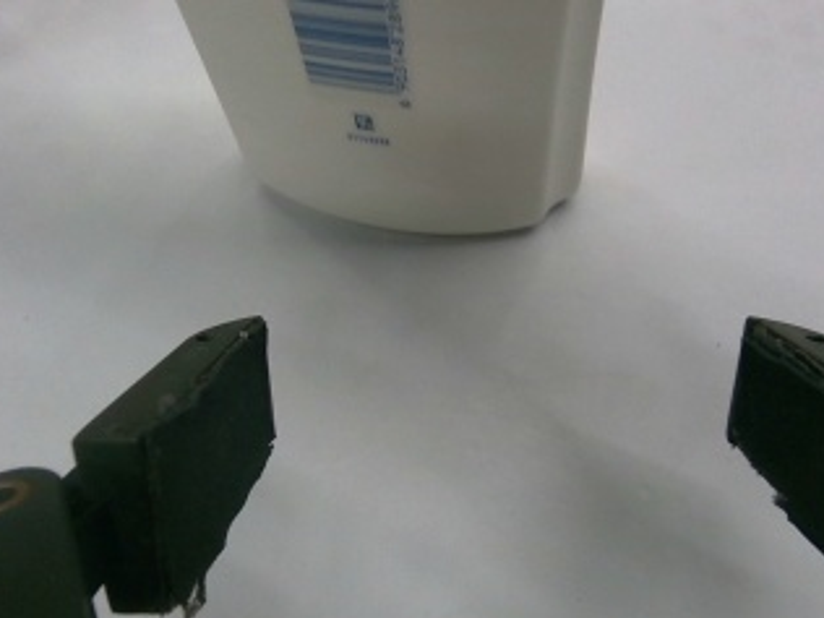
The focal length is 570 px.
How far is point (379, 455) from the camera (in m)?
0.134
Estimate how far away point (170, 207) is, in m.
0.171
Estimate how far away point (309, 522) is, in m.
0.128
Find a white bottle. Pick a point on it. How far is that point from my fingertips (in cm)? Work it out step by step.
Where the fingertips would meet: at (494, 345), depth ≈ 11.2 cm
White bottle: at (408, 103), depth ≈ 12.1 cm
Forward = object depth − fingertip depth = 12.1 − 11.2 = 0.9 cm
Right of the fingertips ≈ -1.8 cm
Down from the fingertips ≈ -5.1 cm
Distance = √(forward² + right² + down²) = √(0.9² + (-1.8)² + (-5.1)²) = 5.5 cm
